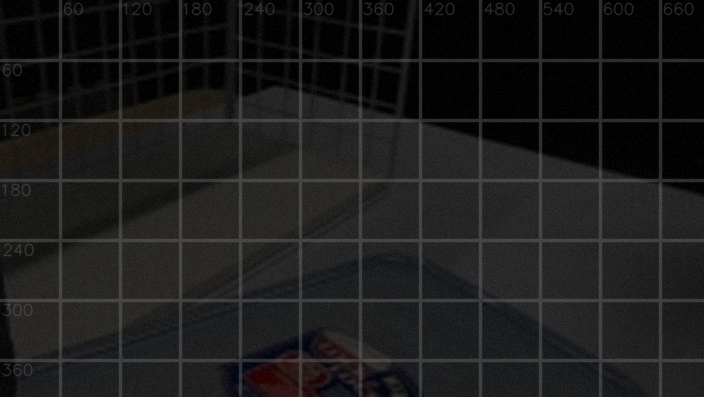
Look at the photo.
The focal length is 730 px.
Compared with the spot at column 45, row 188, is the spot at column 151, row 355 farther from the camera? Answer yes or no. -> no
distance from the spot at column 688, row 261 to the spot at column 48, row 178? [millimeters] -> around 424 mm
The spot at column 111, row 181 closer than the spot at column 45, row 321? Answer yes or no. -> no
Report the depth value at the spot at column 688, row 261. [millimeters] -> around 486 mm
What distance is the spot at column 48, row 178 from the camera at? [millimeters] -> around 470 mm
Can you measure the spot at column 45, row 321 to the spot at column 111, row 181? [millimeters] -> around 165 mm
